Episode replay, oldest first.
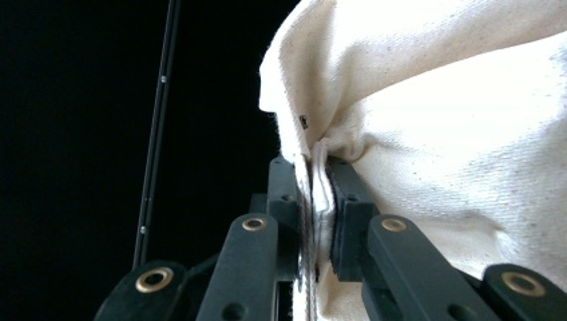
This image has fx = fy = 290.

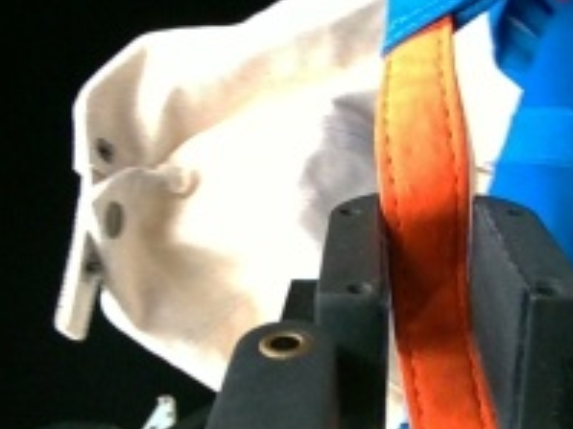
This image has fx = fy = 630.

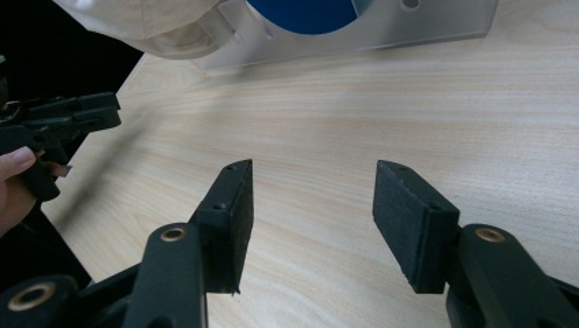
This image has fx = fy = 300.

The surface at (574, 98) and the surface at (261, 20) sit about 7.8 inches from each other.
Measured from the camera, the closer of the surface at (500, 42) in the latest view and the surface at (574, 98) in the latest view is the surface at (574, 98) in the latest view.
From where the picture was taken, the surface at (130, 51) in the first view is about 37.9 inches away.
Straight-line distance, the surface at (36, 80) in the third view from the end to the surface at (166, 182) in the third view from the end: 19.2 inches.
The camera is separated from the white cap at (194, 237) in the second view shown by 10.2 inches.
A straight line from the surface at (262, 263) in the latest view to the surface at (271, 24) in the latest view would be 7.0 inches long.
